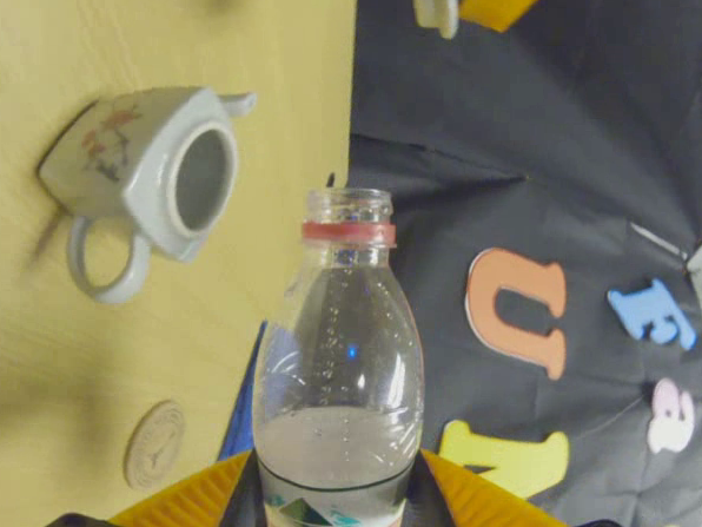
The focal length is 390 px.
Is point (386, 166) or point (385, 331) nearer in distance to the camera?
point (385, 331)

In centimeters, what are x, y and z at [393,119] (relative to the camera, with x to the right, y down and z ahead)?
(10.7, -40.8, 90.1)

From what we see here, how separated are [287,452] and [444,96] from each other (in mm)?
995

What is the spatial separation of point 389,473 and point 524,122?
102.5 cm

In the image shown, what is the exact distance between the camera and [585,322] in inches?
27.91

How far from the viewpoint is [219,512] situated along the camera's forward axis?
0.273ft

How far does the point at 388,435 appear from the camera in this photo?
0.351 ft

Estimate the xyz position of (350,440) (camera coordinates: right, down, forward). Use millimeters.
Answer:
(0, 59, 104)

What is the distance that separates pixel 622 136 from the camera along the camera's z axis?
0.877 metres

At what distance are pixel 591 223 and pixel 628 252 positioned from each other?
124mm

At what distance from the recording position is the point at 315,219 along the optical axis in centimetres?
11.9

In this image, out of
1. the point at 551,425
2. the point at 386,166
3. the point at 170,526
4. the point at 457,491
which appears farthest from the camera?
the point at 386,166

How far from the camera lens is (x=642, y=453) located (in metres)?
0.565

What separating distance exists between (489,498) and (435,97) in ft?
3.256

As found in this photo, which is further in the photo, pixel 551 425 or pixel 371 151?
pixel 371 151

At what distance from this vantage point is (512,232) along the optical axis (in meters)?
0.791

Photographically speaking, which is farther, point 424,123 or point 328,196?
point 424,123

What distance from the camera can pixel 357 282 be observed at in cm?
11.8

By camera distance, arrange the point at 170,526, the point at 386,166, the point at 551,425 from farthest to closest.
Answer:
1. the point at 386,166
2. the point at 551,425
3. the point at 170,526

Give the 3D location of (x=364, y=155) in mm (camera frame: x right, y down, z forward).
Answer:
(33, -287, 867)

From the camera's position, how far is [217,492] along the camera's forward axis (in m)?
0.095

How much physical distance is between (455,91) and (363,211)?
3.124 ft

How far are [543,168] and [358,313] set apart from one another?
3.035 feet
